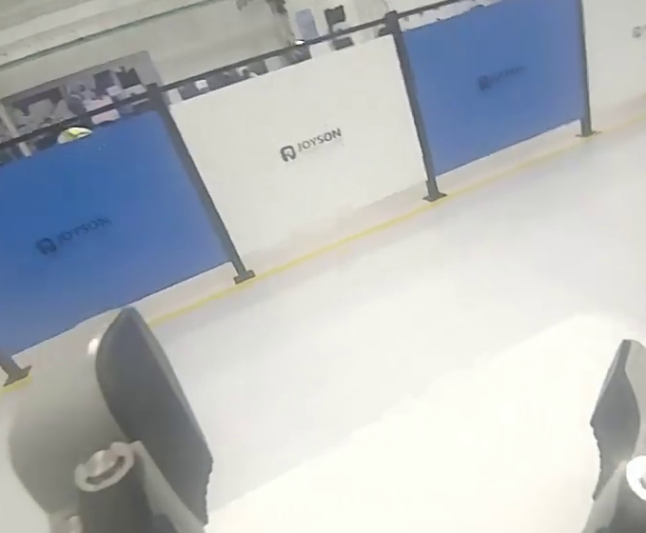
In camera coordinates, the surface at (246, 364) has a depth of 2.16m.
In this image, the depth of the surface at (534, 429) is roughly 0.45m.
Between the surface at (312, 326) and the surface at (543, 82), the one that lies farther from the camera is the surface at (543, 82).
